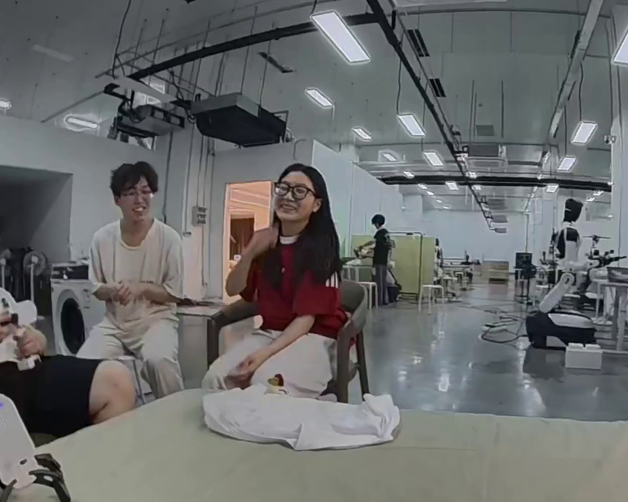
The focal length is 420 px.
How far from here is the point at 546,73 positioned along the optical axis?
601.4 centimetres

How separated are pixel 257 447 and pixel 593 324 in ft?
11.906

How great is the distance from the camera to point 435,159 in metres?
7.520

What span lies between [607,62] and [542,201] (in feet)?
8.742

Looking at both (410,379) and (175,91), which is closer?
(410,379)

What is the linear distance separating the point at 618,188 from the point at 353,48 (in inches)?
158.08

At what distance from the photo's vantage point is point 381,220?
7165 mm

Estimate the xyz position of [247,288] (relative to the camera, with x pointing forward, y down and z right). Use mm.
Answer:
(1509, 127, -242)

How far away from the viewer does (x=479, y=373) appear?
294.5cm

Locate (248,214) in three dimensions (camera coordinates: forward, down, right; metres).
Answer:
(7.799, -0.679, -1.231)

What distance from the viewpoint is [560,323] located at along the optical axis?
3.326 metres

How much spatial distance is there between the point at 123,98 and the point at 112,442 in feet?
24.073

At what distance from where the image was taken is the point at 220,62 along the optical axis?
7237 mm

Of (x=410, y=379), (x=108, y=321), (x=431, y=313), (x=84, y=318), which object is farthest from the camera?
(x=431, y=313)

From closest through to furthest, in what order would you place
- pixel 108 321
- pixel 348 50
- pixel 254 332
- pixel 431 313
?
pixel 254 332
pixel 108 321
pixel 348 50
pixel 431 313

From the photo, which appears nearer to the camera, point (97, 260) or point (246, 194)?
point (97, 260)

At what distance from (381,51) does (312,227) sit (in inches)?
233.88

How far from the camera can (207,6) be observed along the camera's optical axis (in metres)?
5.999

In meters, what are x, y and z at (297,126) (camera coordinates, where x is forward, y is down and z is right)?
(7.902, -2.360, -0.403)

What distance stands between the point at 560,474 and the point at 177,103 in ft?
25.050

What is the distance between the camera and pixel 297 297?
4.520 ft

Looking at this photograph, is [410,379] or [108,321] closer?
[108,321]

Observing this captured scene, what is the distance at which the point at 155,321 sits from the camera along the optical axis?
5.725 ft
